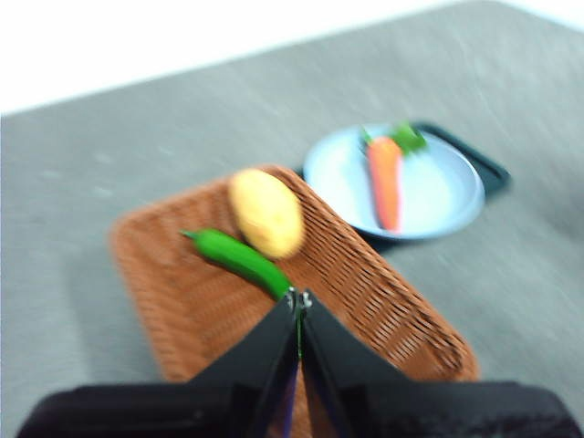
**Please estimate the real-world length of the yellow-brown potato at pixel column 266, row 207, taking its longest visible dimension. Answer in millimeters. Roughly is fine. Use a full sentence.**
In the real world, the longest dimension of the yellow-brown potato at pixel column 266, row 207 is about 92mm.

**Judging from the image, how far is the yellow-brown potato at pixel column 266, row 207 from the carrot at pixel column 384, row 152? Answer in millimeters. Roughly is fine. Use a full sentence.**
The actual distance between the yellow-brown potato at pixel column 266, row 207 and the carrot at pixel column 384, row 152 is close to 196mm.

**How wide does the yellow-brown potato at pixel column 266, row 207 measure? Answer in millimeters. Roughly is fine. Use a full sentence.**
To grasp the yellow-brown potato at pixel column 266, row 207, the gripper must open about 63mm.

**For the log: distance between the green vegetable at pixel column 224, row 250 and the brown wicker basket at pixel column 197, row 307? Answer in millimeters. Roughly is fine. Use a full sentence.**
The real-world distance between the green vegetable at pixel column 224, row 250 and the brown wicker basket at pixel column 197, row 307 is approximately 57mm.

